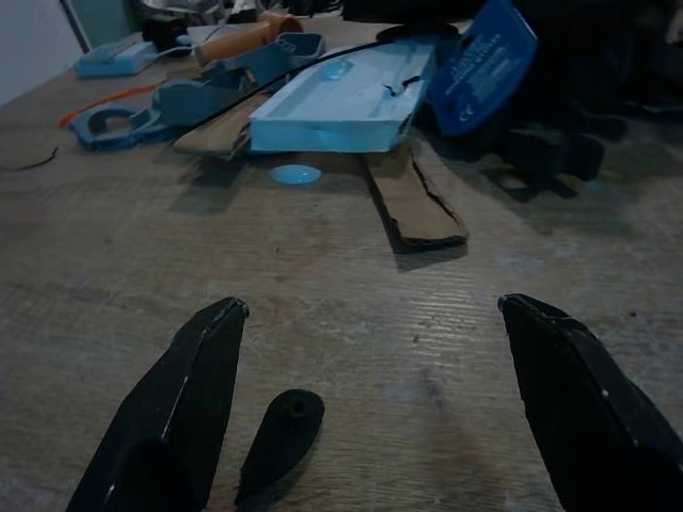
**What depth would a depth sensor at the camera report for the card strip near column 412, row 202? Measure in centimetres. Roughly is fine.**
About 24 centimetres from the camera.

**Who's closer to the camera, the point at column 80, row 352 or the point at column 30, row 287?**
I'd say the point at column 80, row 352.

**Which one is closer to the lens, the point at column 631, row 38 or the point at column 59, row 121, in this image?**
The point at column 631, row 38.

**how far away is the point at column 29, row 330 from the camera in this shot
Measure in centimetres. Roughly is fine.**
Around 20 centimetres.

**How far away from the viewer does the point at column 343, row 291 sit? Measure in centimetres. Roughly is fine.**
20 centimetres from the camera.

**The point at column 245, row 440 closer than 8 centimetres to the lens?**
no

